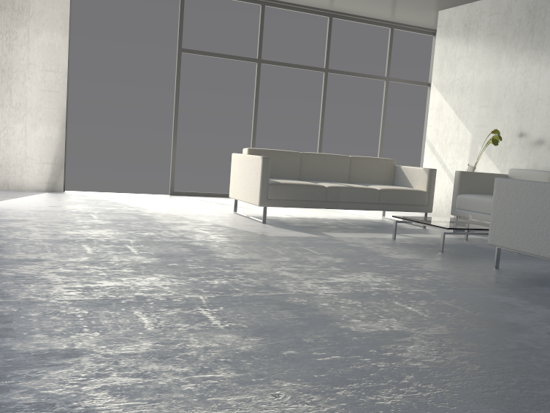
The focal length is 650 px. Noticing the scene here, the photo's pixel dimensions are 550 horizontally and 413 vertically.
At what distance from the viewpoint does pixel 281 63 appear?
8.37 metres

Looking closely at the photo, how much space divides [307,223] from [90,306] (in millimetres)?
3658

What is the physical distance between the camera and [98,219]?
5.18m

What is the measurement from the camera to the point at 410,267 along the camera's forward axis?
157 inches

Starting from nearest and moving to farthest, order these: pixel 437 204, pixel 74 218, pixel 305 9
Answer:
pixel 74 218, pixel 437 204, pixel 305 9

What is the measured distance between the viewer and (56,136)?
7236 millimetres

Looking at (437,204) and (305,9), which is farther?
(305,9)

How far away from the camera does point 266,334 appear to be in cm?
233

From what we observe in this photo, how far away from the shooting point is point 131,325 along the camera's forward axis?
7.62 feet

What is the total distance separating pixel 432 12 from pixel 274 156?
129 inches

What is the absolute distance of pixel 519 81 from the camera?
6.71 m

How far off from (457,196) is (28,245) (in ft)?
13.4

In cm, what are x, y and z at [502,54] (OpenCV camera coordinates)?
(245, -163, 696)

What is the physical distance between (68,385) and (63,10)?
6.23 metres

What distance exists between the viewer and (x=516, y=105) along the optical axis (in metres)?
6.75

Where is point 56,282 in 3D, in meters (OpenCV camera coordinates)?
(-0.97, 0.34, 2.91)

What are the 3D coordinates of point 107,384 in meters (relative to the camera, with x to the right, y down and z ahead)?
(-0.45, 0.48, 1.75)

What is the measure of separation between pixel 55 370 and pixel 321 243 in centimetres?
309

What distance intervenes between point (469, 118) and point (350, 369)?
5.95 m

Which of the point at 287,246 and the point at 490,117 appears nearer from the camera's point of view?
the point at 287,246

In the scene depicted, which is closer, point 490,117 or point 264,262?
point 264,262

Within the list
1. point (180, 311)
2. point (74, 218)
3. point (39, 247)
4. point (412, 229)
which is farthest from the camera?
point (412, 229)

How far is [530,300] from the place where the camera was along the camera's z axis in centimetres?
326
